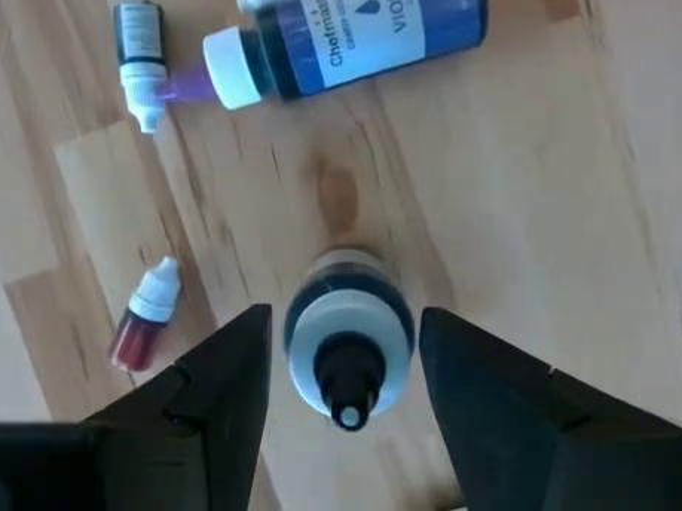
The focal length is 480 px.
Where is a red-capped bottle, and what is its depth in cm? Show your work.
Location: (150, 309)
Edge pixels: (123, 368), (173, 258)
Size in the image = √((173 − 123)² + (368 − 258)²) = 121 px
True size ≈ 4.8 cm
Distance from the camera = focal length × true size ÷ size in the image = 480 × 4.8 ÷ 121 = 19.0 cm
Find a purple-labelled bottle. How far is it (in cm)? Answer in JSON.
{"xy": [364, 25], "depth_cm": 15.6}
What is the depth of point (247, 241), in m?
0.200
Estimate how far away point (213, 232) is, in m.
0.201
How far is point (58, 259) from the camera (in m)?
0.207
